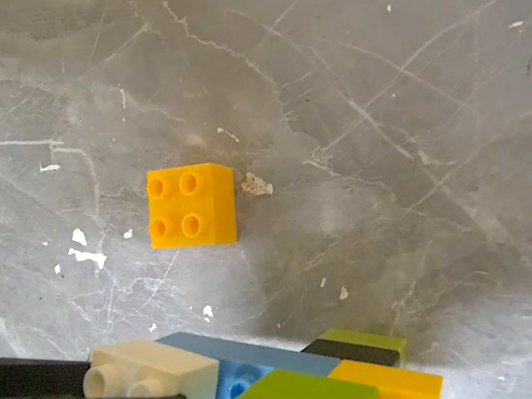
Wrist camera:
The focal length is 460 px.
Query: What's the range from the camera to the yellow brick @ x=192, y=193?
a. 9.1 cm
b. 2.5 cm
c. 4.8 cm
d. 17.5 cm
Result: d
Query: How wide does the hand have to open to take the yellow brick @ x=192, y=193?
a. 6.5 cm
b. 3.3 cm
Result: b
